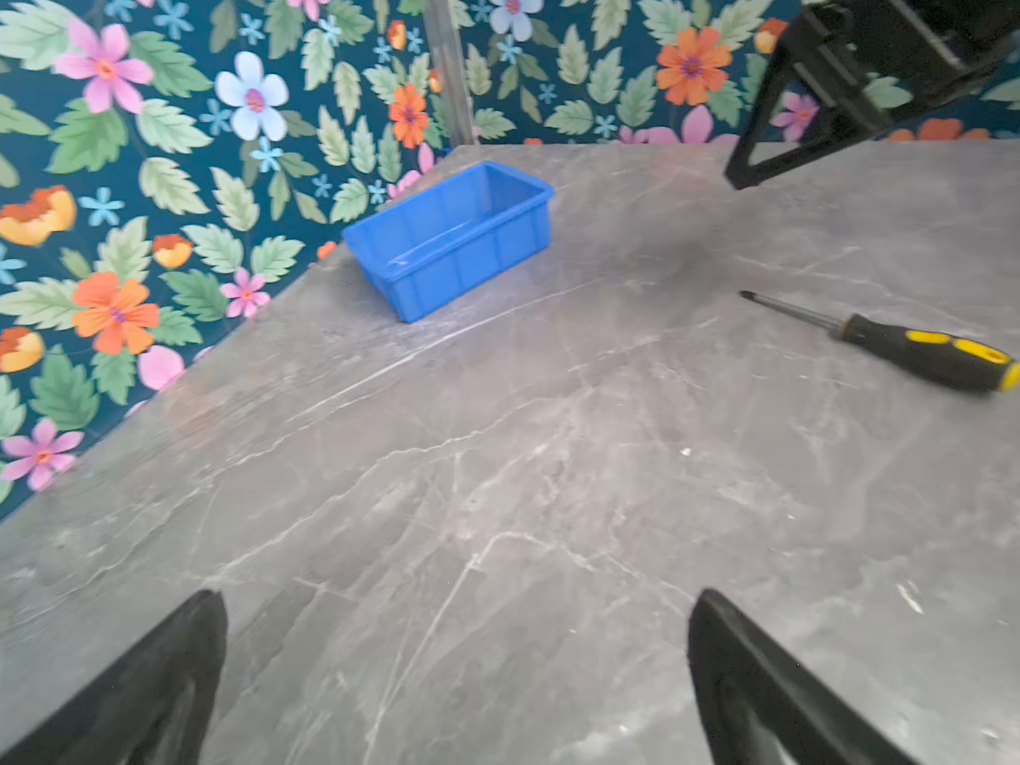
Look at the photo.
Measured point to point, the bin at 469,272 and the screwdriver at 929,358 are 35.0 cm apart.
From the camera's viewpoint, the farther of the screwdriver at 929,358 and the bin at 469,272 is the bin.
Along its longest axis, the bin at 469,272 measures 20.3 cm.
